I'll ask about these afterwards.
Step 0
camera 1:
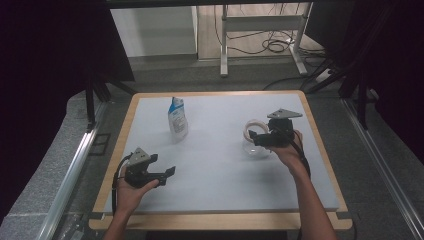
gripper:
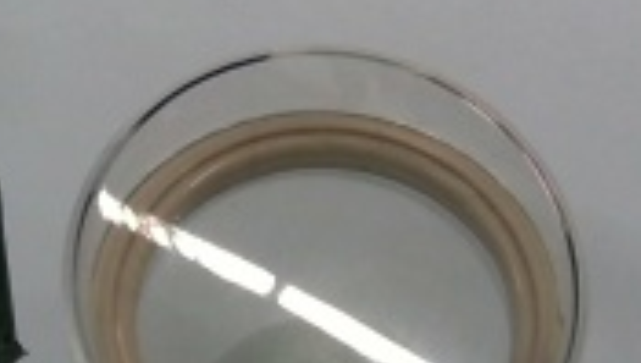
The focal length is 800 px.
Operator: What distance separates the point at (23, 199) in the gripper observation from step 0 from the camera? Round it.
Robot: 10 inches
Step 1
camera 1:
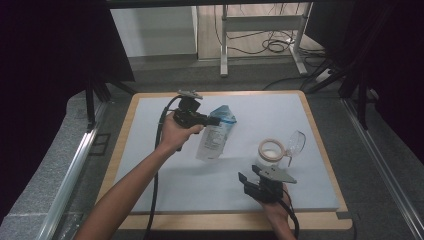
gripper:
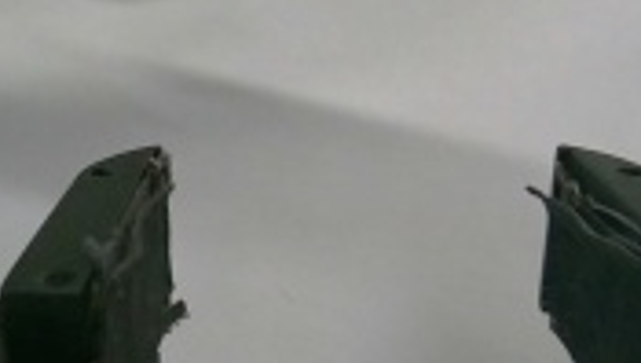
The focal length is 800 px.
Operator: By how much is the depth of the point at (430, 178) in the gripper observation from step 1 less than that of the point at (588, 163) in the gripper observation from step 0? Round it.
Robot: 3 inches
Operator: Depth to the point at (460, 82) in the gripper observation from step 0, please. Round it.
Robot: 11 inches
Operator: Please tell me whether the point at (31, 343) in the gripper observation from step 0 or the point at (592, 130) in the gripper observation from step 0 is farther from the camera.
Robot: The point at (592, 130) in the gripper observation from step 0
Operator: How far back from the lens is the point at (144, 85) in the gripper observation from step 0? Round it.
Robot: 11 inches
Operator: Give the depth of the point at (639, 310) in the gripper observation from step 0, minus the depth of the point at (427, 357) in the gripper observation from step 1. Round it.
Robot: 3 inches
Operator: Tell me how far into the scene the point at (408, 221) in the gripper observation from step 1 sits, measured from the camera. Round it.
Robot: 7 inches
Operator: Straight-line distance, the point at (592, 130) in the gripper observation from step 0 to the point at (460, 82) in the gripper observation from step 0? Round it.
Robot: 2 inches
